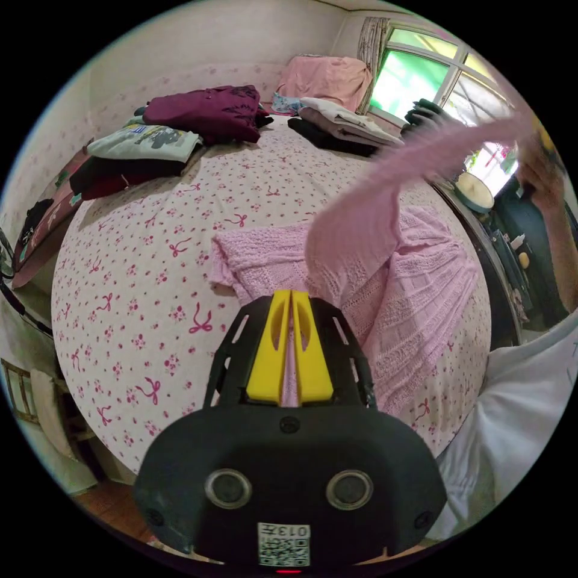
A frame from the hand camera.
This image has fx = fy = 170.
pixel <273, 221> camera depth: 10 inches
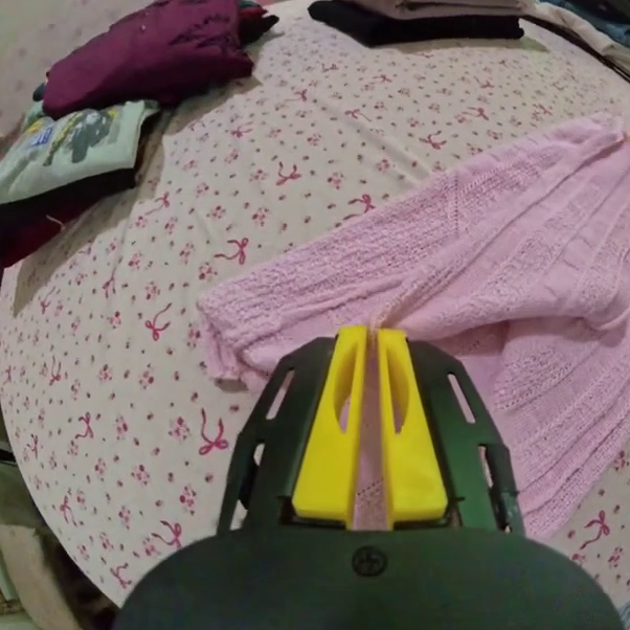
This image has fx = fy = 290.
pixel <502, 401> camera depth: 6 inches
